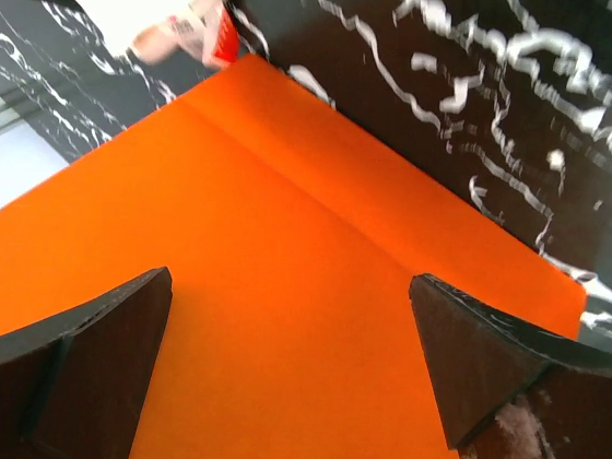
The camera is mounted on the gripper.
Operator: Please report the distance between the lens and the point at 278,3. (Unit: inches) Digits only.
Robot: 8.0
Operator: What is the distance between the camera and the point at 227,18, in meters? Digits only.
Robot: 0.219
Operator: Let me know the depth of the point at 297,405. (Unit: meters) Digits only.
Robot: 0.135
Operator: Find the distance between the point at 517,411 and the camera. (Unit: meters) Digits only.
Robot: 0.081
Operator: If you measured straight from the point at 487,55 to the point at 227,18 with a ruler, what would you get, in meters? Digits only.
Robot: 0.131
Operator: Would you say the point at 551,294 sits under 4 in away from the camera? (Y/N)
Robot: N
